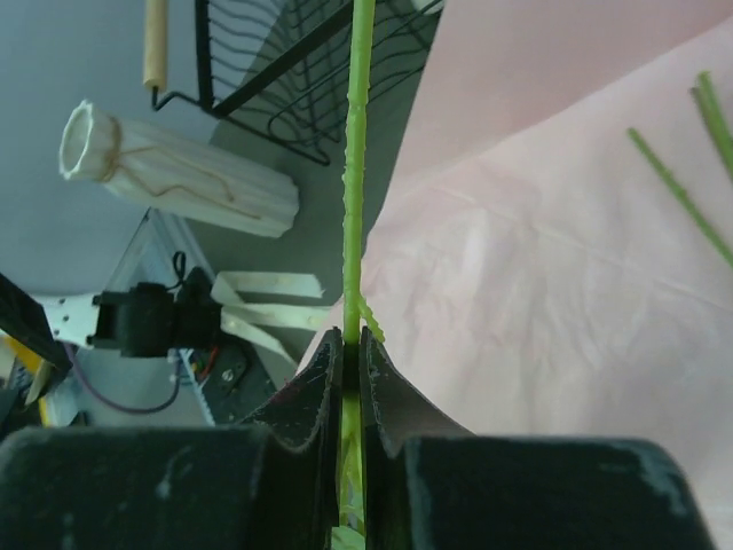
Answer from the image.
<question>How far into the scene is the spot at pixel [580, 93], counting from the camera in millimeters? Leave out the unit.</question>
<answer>356</answer>
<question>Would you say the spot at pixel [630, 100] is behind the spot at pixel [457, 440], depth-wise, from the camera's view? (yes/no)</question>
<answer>yes</answer>
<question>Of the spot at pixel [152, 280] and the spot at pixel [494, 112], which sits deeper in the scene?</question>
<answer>spot at pixel [152, 280]</answer>
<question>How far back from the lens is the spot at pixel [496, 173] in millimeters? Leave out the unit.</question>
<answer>395</answer>
